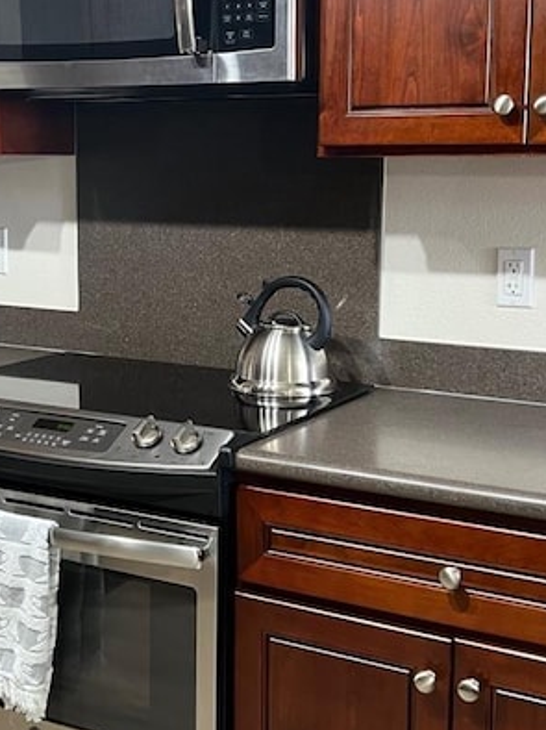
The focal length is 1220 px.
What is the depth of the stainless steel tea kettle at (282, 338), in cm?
233.2
